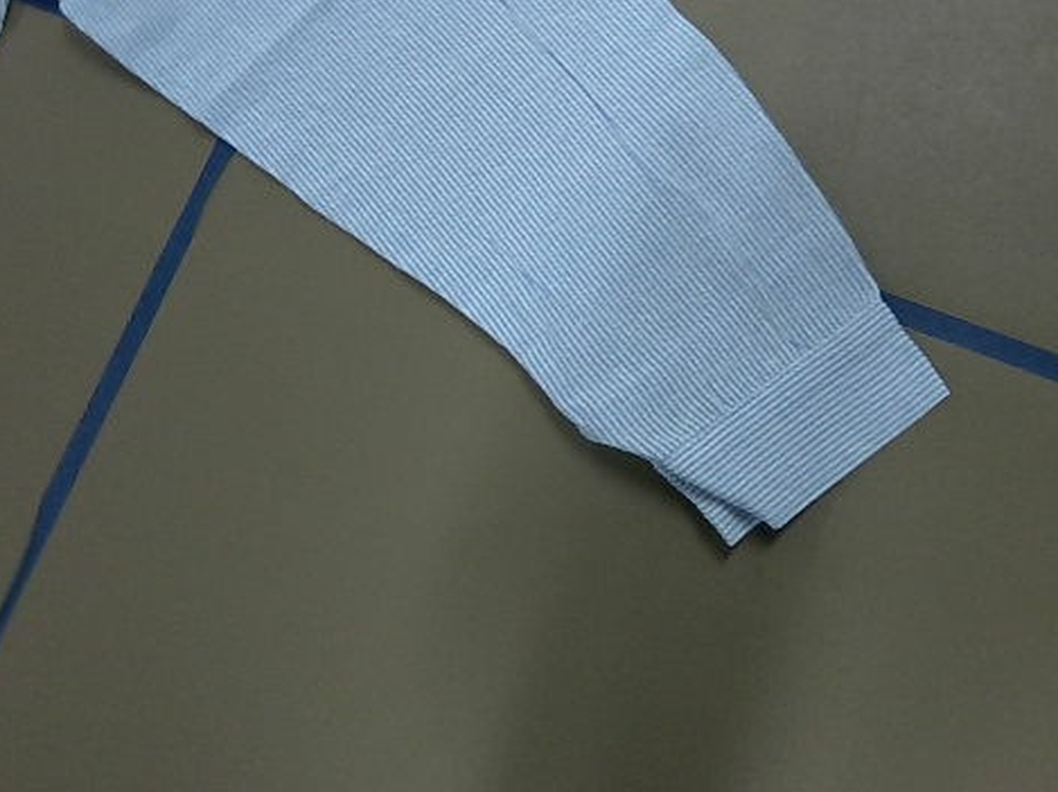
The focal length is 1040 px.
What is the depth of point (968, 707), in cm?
36.6
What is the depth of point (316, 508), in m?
0.402
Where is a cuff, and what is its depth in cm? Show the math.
Pixel: (772, 454)
Endpoints: (700, 507), (915, 346)
Size in pixels = √((915 − 700)² + (507 − 346)²) = 269 px
Physical size ≈ 10.0 cm
Distance from the camera = focal length × physical size ÷ size in pixels = 1040 × 10.0 ÷ 269 = 38.7 cm
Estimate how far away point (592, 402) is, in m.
0.392
